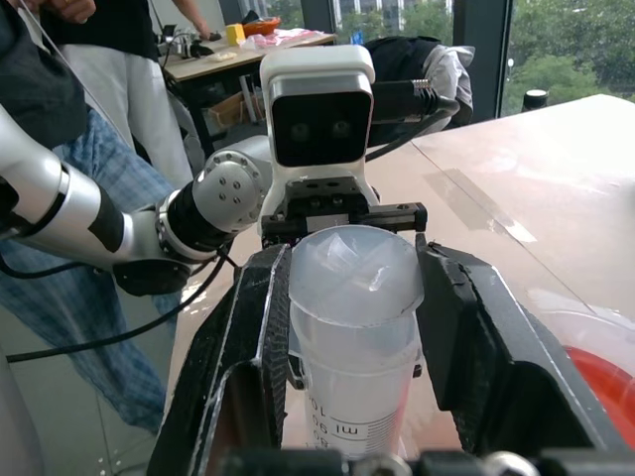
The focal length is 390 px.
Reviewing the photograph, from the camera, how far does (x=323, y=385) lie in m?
0.124

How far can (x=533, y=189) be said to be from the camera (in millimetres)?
496

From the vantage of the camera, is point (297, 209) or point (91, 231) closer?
point (297, 209)

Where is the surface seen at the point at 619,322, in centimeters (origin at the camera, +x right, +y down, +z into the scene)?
(24.5, 6.7, 31.5)

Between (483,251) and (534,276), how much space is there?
0.186 feet

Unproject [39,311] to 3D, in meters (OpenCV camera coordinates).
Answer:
(-0.437, 0.116, 0.620)

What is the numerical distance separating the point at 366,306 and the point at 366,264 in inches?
0.53

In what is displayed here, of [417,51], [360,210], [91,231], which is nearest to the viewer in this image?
[360,210]

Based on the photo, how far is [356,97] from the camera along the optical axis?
15.4 cm

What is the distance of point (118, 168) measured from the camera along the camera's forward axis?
69.0cm

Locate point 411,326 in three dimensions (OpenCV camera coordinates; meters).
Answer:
(0.028, 0.025, 0.113)

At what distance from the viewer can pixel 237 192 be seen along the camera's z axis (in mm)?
282

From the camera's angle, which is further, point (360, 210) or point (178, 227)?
point (178, 227)

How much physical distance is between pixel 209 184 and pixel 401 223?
162 millimetres

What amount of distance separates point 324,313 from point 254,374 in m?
0.043

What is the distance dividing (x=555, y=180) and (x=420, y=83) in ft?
1.379

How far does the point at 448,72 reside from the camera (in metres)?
0.869

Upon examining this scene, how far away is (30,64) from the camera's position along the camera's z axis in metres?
0.588

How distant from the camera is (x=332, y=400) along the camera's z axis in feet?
0.412

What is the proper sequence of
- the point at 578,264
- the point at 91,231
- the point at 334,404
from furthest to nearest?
the point at 578,264 > the point at 91,231 > the point at 334,404

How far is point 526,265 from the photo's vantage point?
1.287 ft

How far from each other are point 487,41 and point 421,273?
122.2 centimetres

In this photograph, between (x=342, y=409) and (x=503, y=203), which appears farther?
(x=503, y=203)
